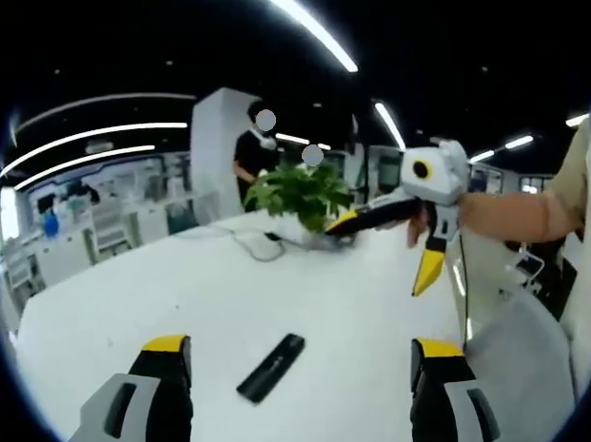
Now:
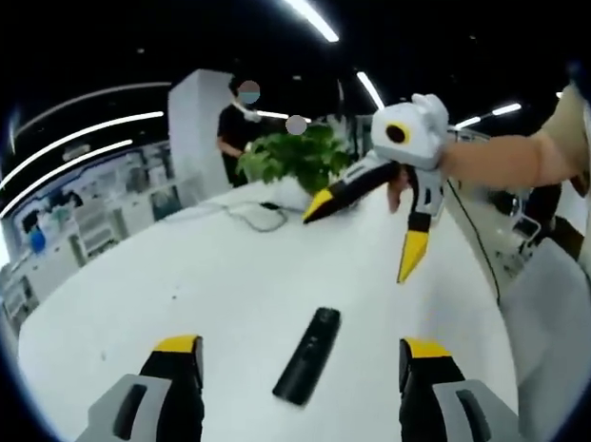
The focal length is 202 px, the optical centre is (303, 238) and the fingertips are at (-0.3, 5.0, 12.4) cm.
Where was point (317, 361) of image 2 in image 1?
[278, 373]
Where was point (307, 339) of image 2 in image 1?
[274, 357]
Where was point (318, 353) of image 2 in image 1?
[280, 367]
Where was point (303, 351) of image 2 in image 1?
[268, 365]
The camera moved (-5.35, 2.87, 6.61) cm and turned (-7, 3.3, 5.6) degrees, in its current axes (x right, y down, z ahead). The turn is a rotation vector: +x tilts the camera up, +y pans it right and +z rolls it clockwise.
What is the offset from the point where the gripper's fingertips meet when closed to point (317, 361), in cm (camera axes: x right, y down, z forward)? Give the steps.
Match in image 1: (278, 373)
Lens distortion: too large to triangulate
Estimated depth ≈ 21.3 cm
Right of the camera ≈ 1.7 cm
Down from the camera ≈ 15.1 cm
From the fingertips = (right, down, depth) - fingertips = (1.7, 15.1, 21.3) - (-0.3, 5.0, 12.4) = (2.0, 10.1, 8.9) cm
Is that point where the fingertips would close? no
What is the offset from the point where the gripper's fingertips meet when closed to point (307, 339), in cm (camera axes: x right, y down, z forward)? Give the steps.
Match in image 1: (274, 357)
Lens distortion: too large to triangulate
Estimated depth ≈ 24.1 cm
Right of the camera ≈ 0.6 cm
Down from the camera ≈ 13.4 cm
From the fingertips = (right, down, depth) - fingertips = (0.6, 13.4, 24.1) - (-0.3, 5.0, 12.4) = (0.9, 8.4, 11.7) cm
Is that point where the fingertips would close? no
